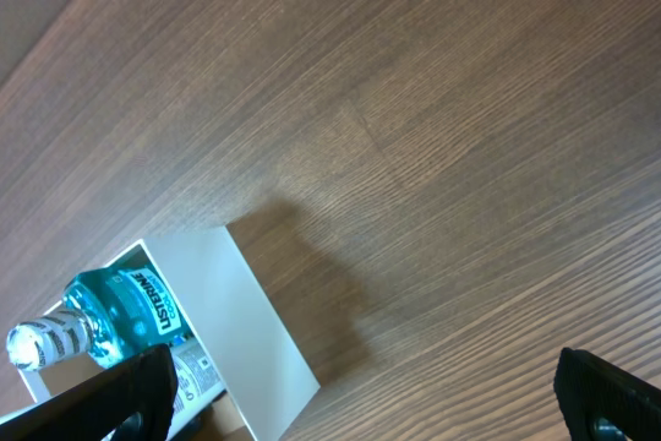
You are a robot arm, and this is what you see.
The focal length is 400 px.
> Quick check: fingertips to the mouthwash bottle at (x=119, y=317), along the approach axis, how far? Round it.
Roughly 0.14m.
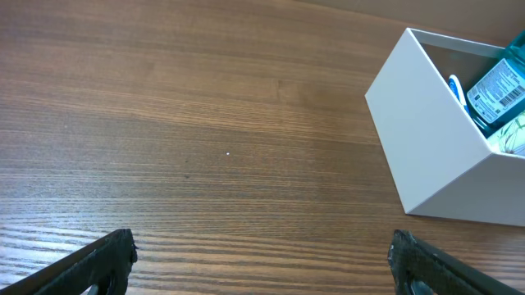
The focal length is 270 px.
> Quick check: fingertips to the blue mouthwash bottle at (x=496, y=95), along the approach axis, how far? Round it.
Roughly 0.24m.
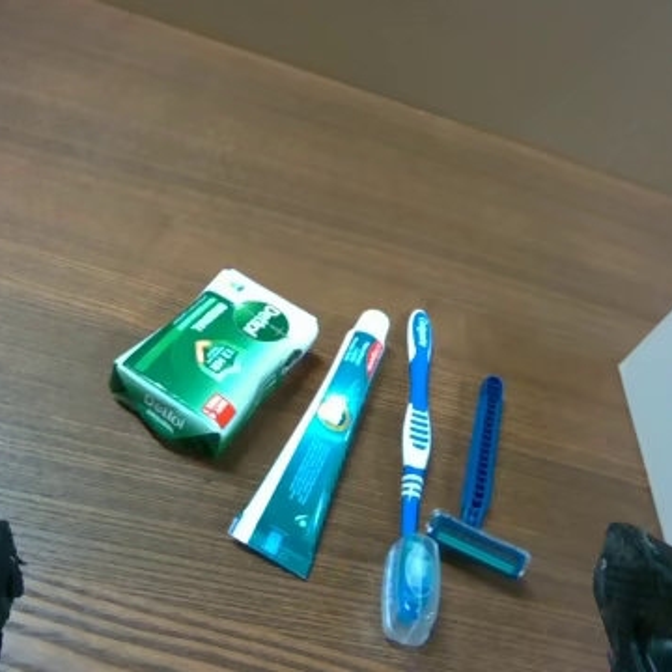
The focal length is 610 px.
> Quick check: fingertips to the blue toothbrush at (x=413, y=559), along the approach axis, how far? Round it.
Roughly 0.10m.
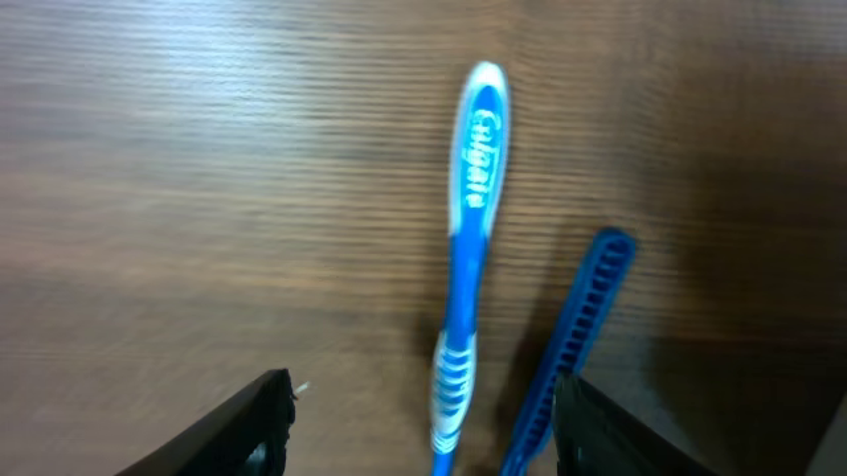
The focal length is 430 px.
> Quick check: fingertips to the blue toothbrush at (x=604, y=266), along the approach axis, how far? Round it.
Roughly 0.05m.
